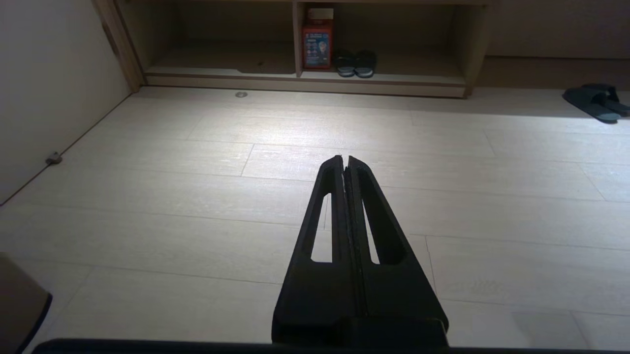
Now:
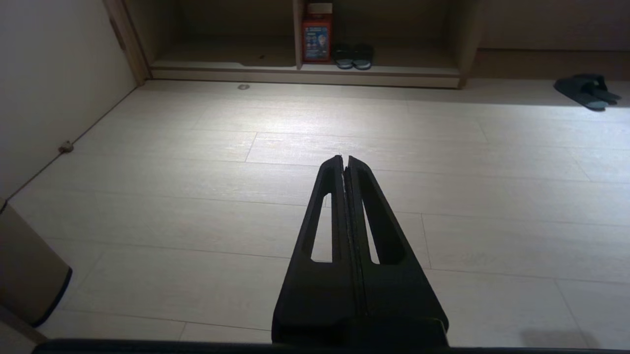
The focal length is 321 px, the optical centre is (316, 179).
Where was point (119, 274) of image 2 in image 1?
[103, 301]
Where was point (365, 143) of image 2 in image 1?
[367, 157]
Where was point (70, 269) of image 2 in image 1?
[49, 296]
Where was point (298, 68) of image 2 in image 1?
[298, 75]
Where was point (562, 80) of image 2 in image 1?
[571, 90]
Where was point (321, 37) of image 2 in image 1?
[321, 44]
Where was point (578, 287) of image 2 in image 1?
[598, 322]
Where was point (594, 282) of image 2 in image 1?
[615, 316]
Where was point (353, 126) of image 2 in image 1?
[354, 138]
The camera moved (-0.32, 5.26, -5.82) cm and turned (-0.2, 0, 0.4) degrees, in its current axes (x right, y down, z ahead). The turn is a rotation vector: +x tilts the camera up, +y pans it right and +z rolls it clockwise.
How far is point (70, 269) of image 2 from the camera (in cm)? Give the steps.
In image 1: (49, 296)
Lens distortion: small
Corrected for the turn = (49, 296) rotated by (0.2, 0, -0.4) degrees = (50, 297)
Shift in y = 297 - 269 = 28 px
Pixels from centre = 297 - 179 = 118 px
Depth = (focal length * move down - pixels from centre * move ahead) / shift = (321 * 5.26 - 118 * (-5.82)) / 28 = (1688.46 - (-686.76)) / 28 = 2375.22 / 28 = 84.8 cm
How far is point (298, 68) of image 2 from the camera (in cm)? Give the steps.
In image 1: (298, 75)
Lens distortion: small
Corrected for the turn = (298, 75) rotated by (0.2, 0, -0.4) degrees = (297, 74)
Shift in y = 74 - 68 = 6 px, too small to triangulate
Depth ≈ 160.2 cm
